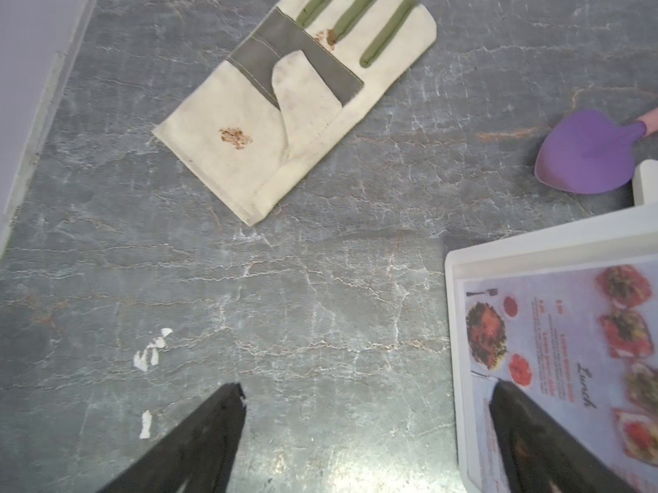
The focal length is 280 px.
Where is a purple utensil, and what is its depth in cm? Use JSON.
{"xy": [586, 160], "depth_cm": 24.2}
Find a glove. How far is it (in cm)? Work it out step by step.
Pixel: (304, 77)
Edge pixels: (251, 33), (349, 129)
Size in the image = √((349 - 251)² + (129 - 33)²) = 137 px
Physical size ≈ 13.4 cm
Distance from the camera = focal length × physical size / size in the image = 280 × 13.4 / 137 = 27.4 cm
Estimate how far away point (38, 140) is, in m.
0.263
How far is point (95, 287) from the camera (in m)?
0.240
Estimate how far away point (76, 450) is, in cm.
22.0
